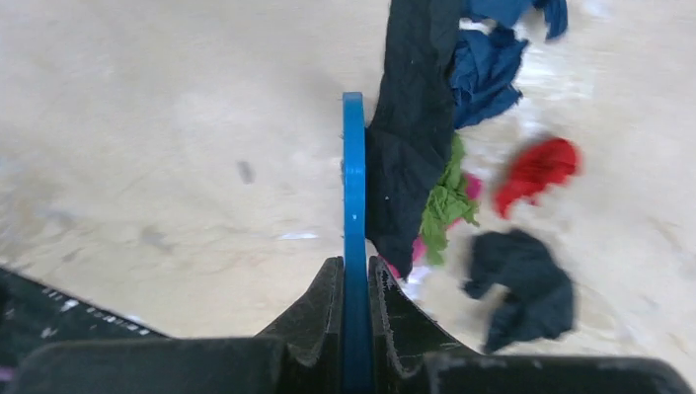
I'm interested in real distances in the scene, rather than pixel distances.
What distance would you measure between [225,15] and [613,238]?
0.261m

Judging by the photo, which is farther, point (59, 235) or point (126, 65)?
point (59, 235)

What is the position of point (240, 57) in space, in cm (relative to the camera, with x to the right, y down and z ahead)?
(-5.7, -7.3, 23.1)

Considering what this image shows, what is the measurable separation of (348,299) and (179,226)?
18.9 centimetres

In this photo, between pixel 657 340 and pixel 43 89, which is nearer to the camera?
pixel 43 89

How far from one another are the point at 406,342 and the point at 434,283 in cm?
20.6

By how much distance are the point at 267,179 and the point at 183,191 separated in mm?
52

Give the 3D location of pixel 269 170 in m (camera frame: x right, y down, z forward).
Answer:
(-0.046, -0.015, 0.254)

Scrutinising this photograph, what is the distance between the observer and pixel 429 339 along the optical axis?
0.269ft

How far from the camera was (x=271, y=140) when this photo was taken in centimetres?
24.7

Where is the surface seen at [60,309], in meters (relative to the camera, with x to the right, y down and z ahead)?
(-0.197, 0.077, 0.294)

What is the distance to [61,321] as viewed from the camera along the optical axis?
0.298 meters

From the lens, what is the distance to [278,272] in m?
0.280

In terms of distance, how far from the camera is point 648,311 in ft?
0.925

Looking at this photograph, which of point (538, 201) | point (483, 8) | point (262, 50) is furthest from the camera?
point (538, 201)

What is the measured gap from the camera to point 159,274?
0.931 feet

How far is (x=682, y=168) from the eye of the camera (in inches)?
9.61

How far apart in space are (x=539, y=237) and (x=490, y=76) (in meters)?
0.110

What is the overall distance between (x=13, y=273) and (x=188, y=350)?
330 mm

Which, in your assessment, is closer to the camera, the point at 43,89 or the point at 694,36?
the point at 694,36

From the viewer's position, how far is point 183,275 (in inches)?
11.14

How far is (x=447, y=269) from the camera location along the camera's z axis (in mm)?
274

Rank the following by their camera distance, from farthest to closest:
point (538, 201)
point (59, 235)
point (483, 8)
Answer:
point (59, 235) → point (538, 201) → point (483, 8)
